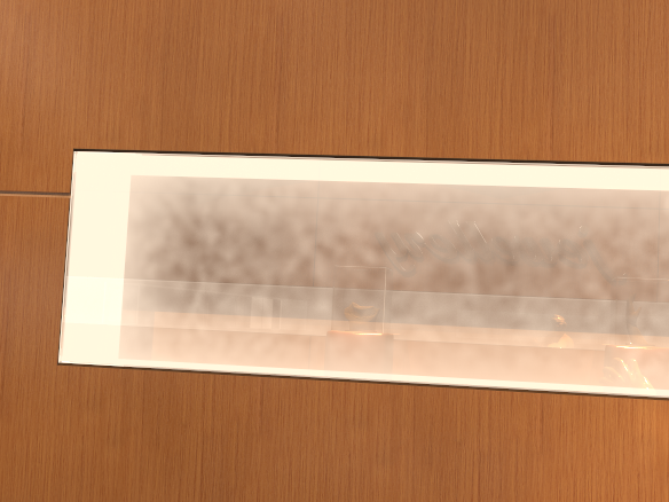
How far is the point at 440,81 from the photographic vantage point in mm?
1834

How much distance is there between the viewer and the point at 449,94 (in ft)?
6.00

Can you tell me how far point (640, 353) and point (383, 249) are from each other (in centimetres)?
49

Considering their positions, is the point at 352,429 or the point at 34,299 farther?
the point at 34,299

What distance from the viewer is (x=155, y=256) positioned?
6.26 feet

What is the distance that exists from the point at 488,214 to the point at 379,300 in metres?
0.25

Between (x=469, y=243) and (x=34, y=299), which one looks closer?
(x=469, y=243)

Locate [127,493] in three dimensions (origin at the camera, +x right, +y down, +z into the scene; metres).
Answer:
(-0.38, 0.44, 1.87)

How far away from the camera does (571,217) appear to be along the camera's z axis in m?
1.78

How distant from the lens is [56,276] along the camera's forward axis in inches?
76.1

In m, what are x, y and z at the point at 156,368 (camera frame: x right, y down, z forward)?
(-0.33, 0.22, 1.89)

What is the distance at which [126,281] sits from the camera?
1912 mm

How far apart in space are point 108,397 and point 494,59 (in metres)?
0.94

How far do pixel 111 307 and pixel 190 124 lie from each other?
14.7 inches

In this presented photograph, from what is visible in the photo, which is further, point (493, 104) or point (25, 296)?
point (25, 296)

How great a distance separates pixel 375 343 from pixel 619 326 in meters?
0.43

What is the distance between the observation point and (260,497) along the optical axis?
183cm

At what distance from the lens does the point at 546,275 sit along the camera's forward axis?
5.83ft

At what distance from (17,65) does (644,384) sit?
1.31m

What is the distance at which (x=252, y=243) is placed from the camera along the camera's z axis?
1.88 meters

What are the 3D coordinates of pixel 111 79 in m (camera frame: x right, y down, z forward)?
(-0.42, -0.33, 1.95)
